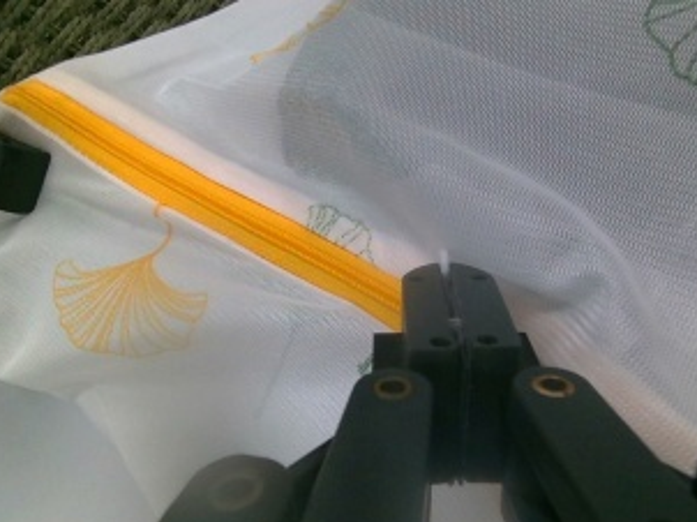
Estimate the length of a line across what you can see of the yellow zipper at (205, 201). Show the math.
Physical size ≈ 1.3 cm
Edge pixels: (195, 221), (216, 182)
Size in pixels = √((216 - 195)² + (221 - 182)²) = 44 px
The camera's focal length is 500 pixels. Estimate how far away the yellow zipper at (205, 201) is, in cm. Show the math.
Depth = focal length × physical size / size in pixels = 500 × 1.3 / 44 = 14.8 cm
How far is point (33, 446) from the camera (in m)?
0.216
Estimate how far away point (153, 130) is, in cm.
16.1
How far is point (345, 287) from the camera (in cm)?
12.7
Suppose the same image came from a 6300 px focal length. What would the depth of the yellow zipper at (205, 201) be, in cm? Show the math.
Depth = focal length × physical size / size in pixels = 6300 × 1.3 / 44 = 186.1 cm
